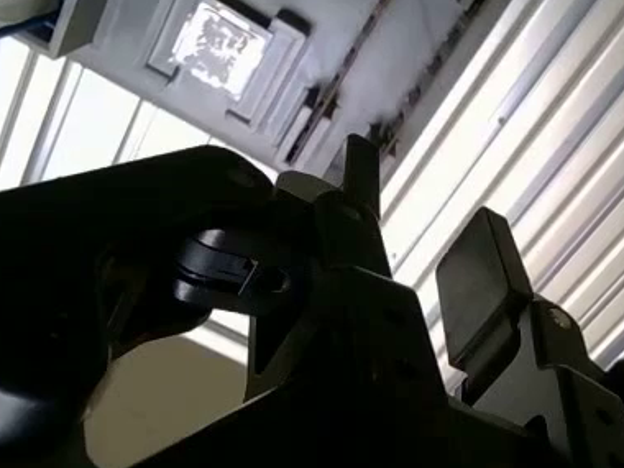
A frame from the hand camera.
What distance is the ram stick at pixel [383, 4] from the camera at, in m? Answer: 0.30
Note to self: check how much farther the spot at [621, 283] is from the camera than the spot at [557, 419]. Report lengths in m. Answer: 0.27
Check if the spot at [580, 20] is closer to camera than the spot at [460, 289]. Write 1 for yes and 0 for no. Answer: 0
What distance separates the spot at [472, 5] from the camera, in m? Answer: 0.29
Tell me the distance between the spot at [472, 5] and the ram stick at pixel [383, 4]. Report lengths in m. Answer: 0.04
